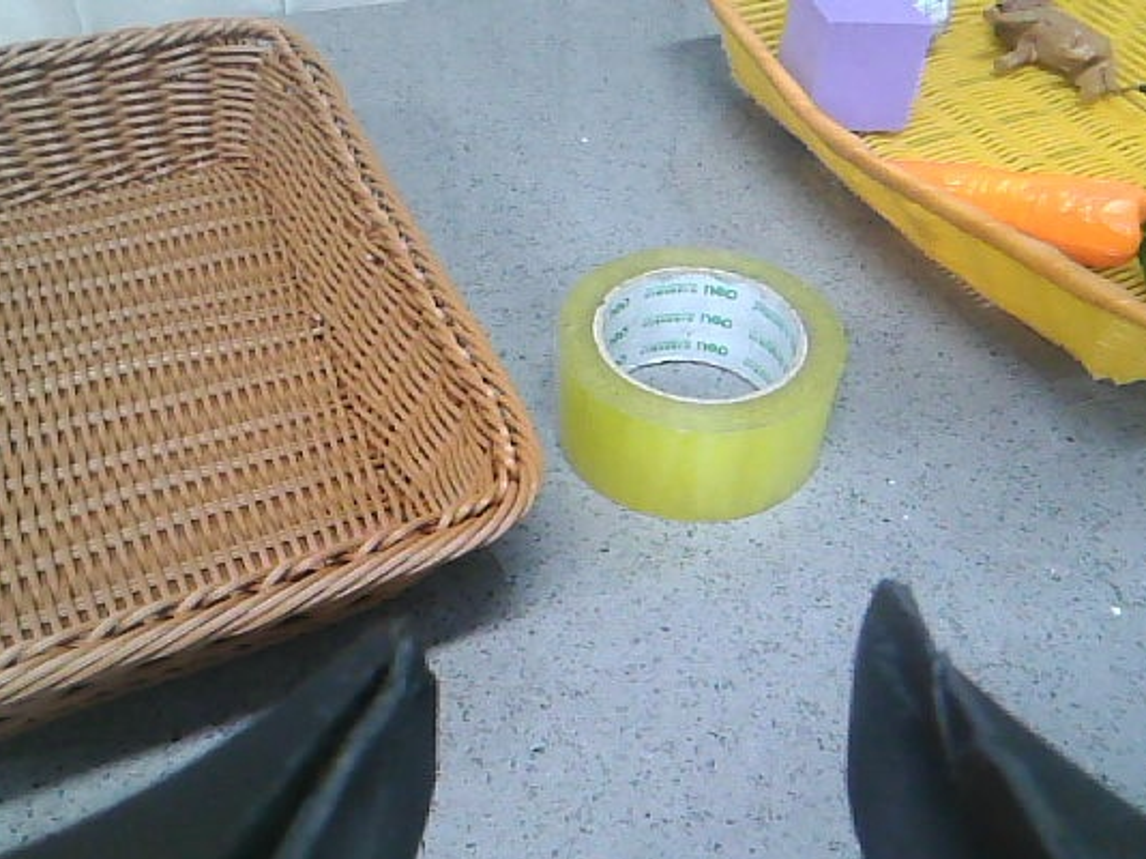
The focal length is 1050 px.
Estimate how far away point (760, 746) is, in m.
0.332
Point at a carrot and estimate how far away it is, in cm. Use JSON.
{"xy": [1084, 215], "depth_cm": 47.8}
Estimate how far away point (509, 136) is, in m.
0.577
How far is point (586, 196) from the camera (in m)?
0.542
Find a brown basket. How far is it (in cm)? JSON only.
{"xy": [256, 417], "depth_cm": 39.8}
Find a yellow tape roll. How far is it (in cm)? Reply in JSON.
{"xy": [674, 456], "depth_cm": 37.2}
